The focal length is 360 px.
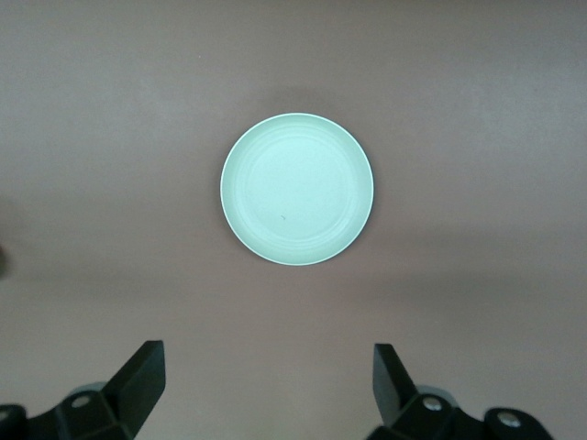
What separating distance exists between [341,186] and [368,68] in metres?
0.175

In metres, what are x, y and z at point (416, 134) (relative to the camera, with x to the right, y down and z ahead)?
(0.179, -0.130, 0.525)

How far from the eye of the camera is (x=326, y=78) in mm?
516

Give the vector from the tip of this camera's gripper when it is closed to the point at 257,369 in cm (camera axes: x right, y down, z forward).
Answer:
(-5.5, 19.2, 43.5)

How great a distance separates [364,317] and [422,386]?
0.155m

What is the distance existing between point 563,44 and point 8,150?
0.840 meters

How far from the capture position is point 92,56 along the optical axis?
20.51 inches

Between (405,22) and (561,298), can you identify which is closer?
(405,22)

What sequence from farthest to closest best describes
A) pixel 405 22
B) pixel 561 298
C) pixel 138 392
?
1. pixel 561 298
2. pixel 405 22
3. pixel 138 392

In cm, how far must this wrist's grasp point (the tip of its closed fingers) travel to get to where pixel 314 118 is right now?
41.1

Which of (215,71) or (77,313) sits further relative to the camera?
(77,313)

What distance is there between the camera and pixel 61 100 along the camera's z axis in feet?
1.751

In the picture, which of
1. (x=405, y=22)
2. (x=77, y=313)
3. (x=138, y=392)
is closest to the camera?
(x=138, y=392)

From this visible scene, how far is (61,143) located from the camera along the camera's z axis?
0.546 metres

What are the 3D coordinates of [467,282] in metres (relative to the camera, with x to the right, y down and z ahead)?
(0.272, 0.097, 0.560)

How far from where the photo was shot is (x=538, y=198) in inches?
21.00

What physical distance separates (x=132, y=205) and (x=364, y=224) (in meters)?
0.364

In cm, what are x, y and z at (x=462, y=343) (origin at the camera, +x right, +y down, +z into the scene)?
(27.3, 19.9, 57.6)

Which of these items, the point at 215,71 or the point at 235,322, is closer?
the point at 215,71

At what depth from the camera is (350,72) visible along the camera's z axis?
514mm

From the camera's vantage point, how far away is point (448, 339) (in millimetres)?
576

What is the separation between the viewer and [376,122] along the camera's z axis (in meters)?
0.525

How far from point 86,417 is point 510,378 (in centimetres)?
66.6

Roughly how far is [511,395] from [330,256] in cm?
38.8

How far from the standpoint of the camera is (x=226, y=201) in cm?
53.9

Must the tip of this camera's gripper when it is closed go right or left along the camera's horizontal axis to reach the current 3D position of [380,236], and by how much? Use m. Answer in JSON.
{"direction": "right", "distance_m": 0.142}

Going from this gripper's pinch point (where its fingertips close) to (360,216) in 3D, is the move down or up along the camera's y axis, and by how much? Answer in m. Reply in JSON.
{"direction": "up", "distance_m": 0.067}
